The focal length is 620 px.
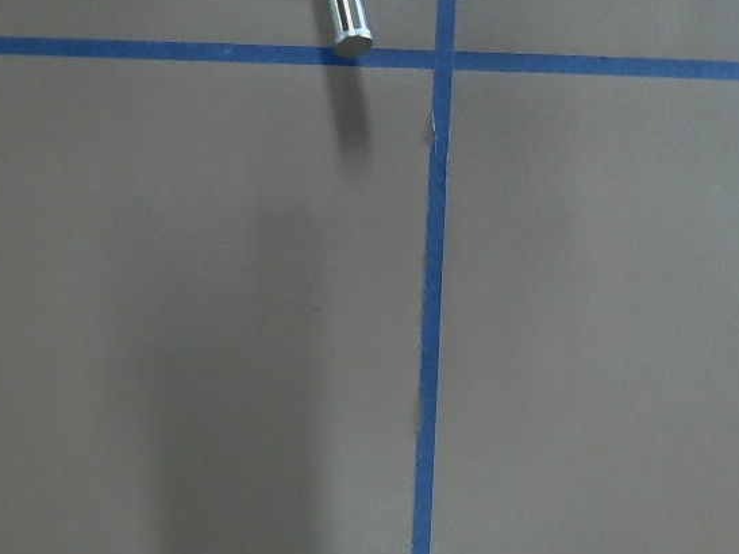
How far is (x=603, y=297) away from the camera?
33.9 cm

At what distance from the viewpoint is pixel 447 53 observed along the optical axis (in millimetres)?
344

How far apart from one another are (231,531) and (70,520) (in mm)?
88

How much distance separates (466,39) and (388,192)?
0.308 ft

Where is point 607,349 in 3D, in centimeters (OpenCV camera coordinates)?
(12.9, 3.9, 33.8)

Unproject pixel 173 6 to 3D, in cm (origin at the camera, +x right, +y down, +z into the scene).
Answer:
(-10.8, -14.9, 34.8)

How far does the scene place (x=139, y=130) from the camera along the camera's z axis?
0.346 meters

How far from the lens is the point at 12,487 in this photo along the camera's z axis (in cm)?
34.0

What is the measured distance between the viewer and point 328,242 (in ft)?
1.122

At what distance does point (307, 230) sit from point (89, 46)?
157 millimetres

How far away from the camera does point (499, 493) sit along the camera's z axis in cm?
33.6

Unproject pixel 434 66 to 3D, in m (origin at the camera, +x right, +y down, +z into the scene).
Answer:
(0.036, -0.115, 0.344)

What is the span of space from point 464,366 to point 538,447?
0.059 m

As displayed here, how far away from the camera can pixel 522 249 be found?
13.40 inches

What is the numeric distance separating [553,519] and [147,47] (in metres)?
0.340

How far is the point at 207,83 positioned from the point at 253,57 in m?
0.029

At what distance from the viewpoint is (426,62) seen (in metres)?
0.345

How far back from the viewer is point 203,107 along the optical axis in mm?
346
